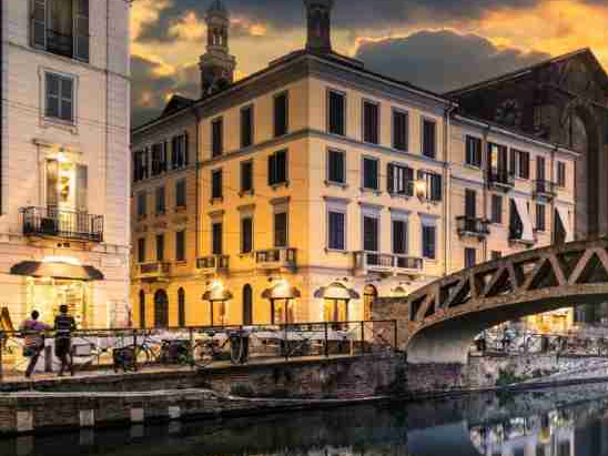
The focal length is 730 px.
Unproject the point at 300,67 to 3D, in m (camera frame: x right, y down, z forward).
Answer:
(-0.08, -7.06, 33.22)

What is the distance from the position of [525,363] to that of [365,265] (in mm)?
8585

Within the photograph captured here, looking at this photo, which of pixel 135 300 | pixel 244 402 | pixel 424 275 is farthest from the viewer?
pixel 135 300

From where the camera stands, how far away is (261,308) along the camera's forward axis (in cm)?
3405

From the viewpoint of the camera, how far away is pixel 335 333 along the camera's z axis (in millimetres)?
27338

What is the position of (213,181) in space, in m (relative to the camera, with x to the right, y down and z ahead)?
(-4.61, -2.34, 38.75)

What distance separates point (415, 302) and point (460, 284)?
6.59 feet

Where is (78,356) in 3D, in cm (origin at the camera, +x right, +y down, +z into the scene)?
(-586, 340, 1930)

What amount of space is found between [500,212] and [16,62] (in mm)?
27511

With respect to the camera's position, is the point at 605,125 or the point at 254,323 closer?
the point at 254,323

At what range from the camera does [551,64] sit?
47.6m

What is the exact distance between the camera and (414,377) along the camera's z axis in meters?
26.7

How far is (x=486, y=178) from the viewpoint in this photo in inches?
1612

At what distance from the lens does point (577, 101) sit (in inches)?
1918

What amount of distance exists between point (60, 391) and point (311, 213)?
17039 mm

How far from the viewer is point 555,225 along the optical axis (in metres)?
45.3

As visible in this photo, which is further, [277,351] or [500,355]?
[500,355]

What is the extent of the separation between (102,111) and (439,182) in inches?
750

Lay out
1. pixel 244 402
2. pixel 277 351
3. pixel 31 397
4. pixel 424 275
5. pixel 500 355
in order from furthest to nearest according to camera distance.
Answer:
pixel 424 275 → pixel 500 355 → pixel 277 351 → pixel 244 402 → pixel 31 397

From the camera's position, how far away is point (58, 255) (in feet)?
74.5

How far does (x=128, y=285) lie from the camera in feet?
82.3

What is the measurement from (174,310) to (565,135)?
27371mm

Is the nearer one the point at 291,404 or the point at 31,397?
the point at 31,397
